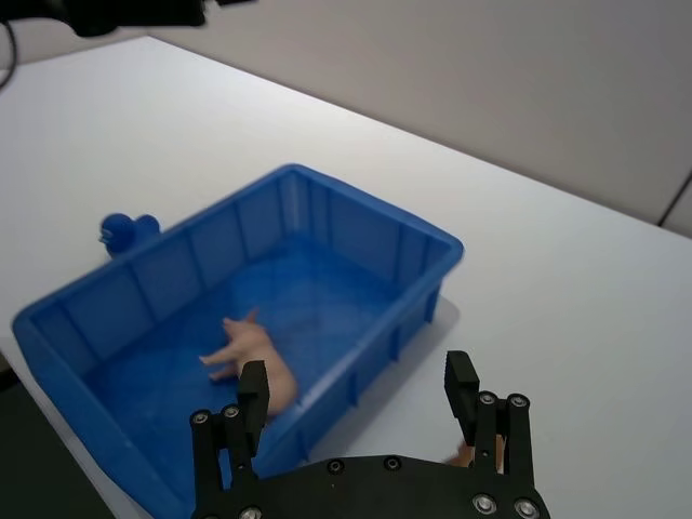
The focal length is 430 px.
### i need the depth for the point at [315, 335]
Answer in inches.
Roughly 12.8 in.

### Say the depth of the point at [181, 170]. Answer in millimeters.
About 503 mm.

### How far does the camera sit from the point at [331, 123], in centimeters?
Somewhere near 59.3 cm.

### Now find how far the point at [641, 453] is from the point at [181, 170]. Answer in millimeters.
Around 503 mm, point to point.

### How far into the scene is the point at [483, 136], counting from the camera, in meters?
It's 0.522 m away.

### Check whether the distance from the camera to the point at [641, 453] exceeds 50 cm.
No.

